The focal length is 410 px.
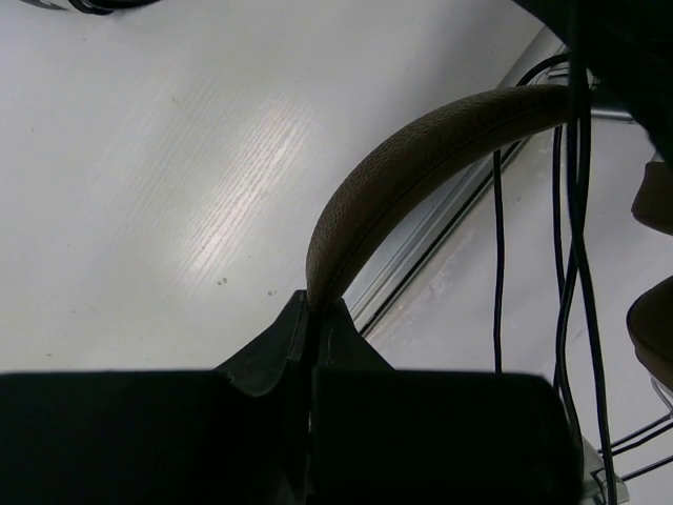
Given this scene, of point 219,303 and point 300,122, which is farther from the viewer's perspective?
point 219,303

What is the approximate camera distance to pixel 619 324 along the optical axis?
0.352m

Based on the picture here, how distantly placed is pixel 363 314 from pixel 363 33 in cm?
21.5

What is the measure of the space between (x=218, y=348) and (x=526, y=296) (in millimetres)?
267

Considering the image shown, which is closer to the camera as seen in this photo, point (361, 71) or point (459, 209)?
point (361, 71)

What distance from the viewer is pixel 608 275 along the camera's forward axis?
13.31 inches

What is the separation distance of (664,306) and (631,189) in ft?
0.635

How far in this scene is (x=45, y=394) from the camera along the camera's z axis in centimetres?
3.3

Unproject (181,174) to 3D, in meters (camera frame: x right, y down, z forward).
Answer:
(-0.119, -0.063, 0.315)

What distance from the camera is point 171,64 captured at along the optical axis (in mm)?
292

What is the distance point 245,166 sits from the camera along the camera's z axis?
1.031 ft

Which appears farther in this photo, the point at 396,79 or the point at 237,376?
the point at 396,79

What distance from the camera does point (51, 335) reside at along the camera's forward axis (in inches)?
13.94

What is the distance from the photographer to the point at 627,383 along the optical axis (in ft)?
1.216

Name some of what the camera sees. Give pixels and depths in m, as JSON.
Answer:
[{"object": "headband", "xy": [421, 158], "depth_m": 0.108}]

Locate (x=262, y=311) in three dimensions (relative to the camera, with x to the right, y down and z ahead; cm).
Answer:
(-6.3, 4.7, 35.0)

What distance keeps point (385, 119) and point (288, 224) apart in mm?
109

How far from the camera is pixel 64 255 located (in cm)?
33.3
